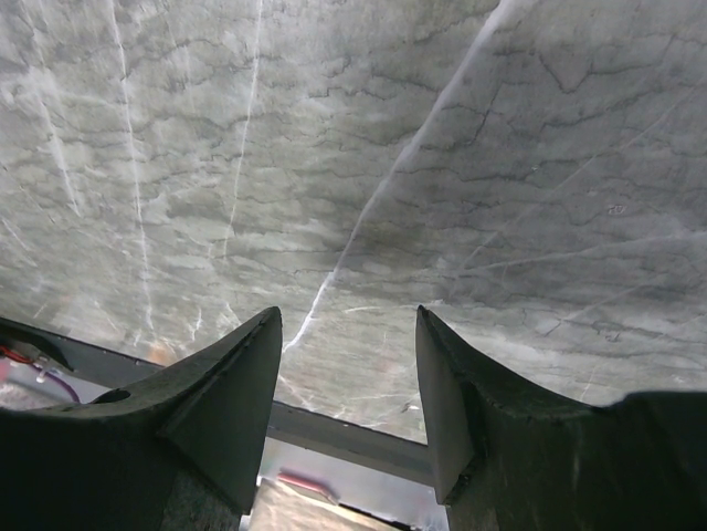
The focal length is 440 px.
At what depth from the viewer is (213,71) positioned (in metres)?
0.103

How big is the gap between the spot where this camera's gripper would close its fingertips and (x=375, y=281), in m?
0.017

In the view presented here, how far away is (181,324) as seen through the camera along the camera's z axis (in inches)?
10.05

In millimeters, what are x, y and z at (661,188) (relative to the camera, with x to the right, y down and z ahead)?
(65, -16, 94)

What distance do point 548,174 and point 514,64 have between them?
28 millimetres

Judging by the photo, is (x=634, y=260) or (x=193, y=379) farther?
(x=634, y=260)

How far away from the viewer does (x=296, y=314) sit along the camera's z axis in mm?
199

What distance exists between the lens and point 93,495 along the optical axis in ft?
0.172

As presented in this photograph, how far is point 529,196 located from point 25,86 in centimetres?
14.6

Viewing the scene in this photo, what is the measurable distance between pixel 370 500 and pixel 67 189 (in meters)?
0.595

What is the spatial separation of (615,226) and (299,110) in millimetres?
82

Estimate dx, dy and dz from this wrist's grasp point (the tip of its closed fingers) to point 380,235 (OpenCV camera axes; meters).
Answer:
(0.011, -0.027, -0.014)

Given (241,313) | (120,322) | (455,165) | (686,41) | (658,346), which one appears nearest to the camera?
(686,41)

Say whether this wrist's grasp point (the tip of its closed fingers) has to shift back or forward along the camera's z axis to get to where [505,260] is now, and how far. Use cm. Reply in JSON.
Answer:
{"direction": "back", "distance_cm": 2.2}

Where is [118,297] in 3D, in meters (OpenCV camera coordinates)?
(-0.141, 0.019, 0.249)

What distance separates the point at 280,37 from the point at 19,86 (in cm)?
9.2

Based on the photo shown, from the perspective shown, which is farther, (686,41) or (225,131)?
(225,131)

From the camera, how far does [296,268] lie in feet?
0.543

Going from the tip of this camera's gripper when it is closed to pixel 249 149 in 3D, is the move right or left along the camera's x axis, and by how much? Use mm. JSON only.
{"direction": "left", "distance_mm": 26}

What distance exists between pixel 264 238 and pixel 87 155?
65 mm

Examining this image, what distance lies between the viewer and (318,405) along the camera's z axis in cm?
30.9

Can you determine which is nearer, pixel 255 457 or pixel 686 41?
pixel 686 41

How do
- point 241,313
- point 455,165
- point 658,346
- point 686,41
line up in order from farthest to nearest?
point 241,313 > point 658,346 > point 455,165 > point 686,41

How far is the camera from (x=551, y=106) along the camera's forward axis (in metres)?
0.086

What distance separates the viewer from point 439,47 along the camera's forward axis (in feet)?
0.274

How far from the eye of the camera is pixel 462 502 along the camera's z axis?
80 millimetres

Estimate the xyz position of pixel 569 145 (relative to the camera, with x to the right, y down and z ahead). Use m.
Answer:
(0.044, -0.025, 0.092)
